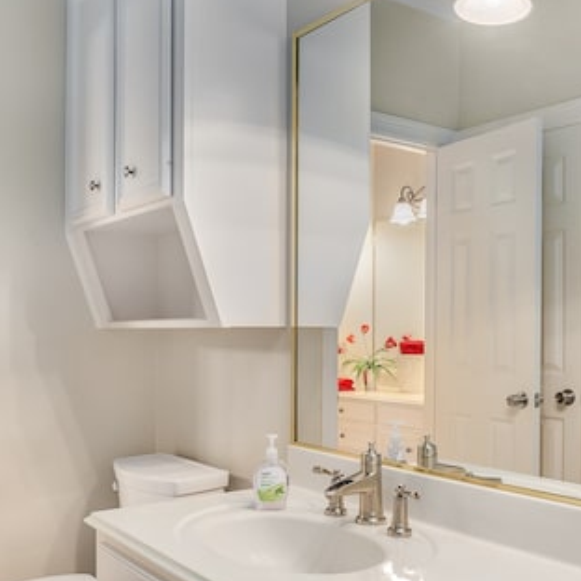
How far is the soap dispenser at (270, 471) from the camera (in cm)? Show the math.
Edge pixels: (270, 434), (270, 509)
Real size ≈ 17.2 cm
Size in the image = 509 - 434 = 75 px
Focal length ≈ 720 px
Distance from the camera = focal length * real size / size in the image = 720 * 17.2 / 75 = 165.1 cm
